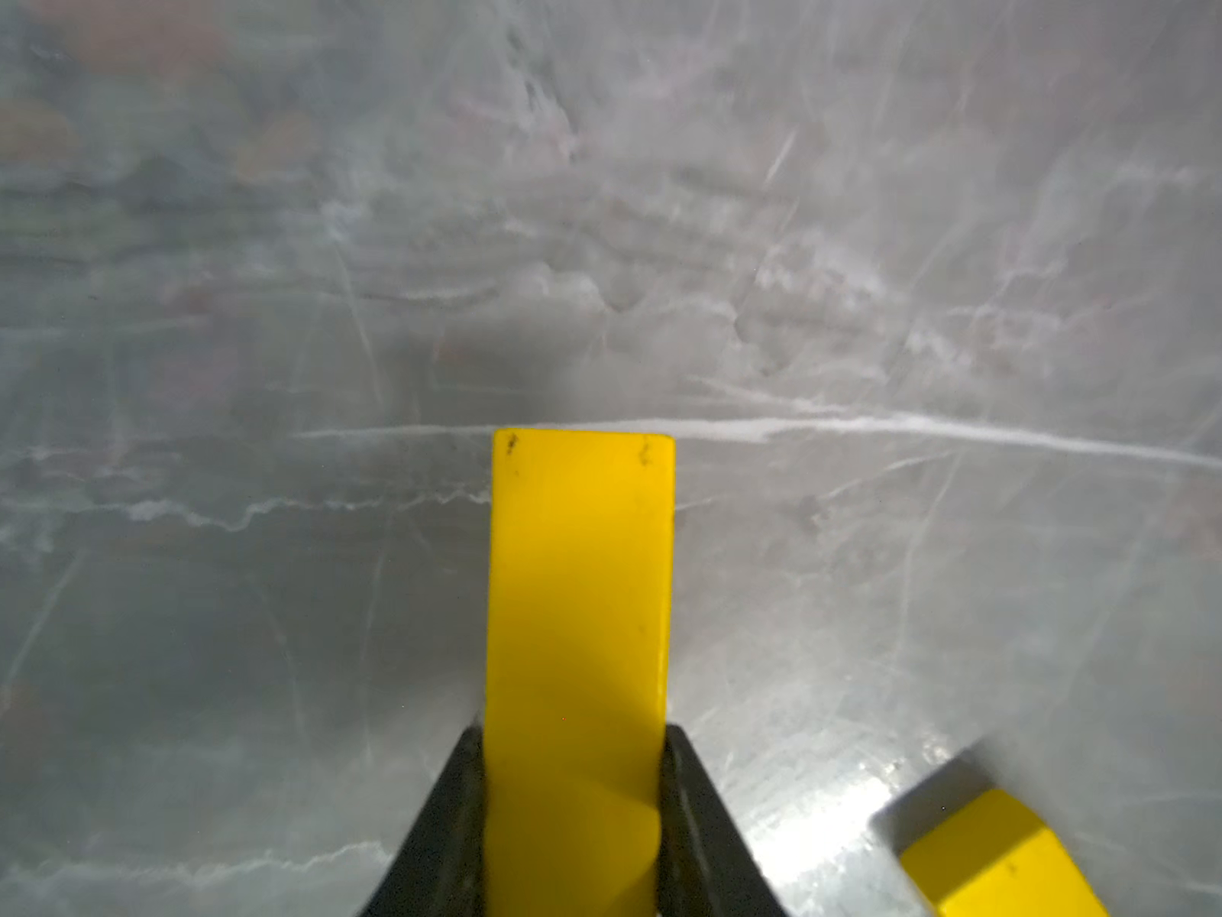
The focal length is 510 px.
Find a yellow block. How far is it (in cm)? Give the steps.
Pixel: (581, 488)
Edge pixels: (486, 672), (665, 678)
Apparent size = sqrt((665 - 486)**2 + (678 - 672)**2) = 179 px
True size ~ 2.8 cm
Distance from the camera = focal length * true size / apparent size = 510 * 2.8 / 179 = 8.0 cm
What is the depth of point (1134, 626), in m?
0.124
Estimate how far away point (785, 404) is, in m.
0.129
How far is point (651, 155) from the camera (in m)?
0.134
